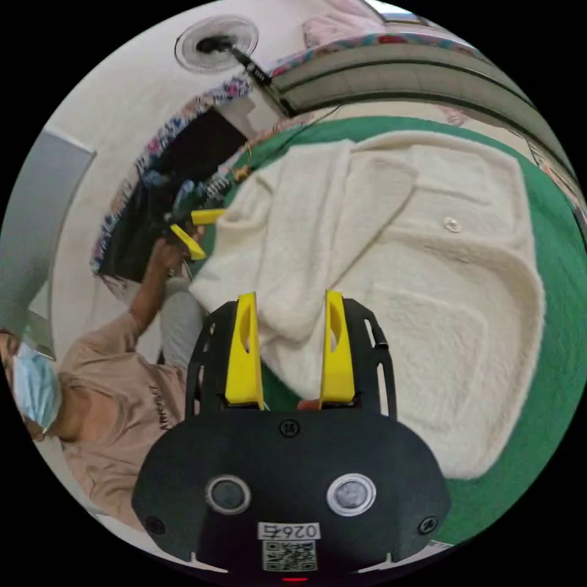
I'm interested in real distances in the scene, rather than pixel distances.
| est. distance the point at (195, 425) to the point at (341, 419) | 0.05 m |
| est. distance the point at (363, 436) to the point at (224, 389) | 0.06 m |
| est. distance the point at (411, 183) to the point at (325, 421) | 0.35 m |
